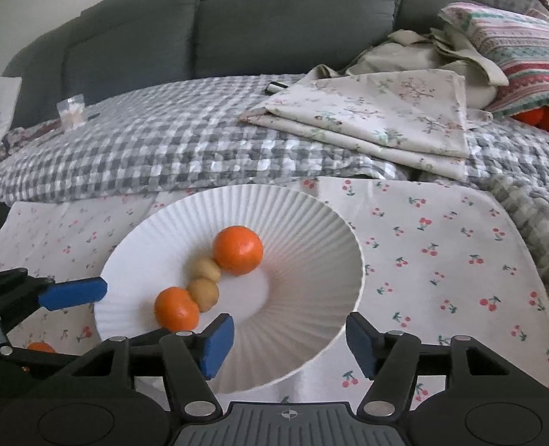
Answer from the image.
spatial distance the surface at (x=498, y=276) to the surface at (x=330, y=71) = 21.3 inches.
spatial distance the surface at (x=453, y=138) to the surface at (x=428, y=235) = 6.3 inches.
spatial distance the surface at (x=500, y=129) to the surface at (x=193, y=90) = 26.1 inches.
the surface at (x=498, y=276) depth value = 7.9 inches.
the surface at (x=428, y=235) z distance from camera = 10.4 inches.
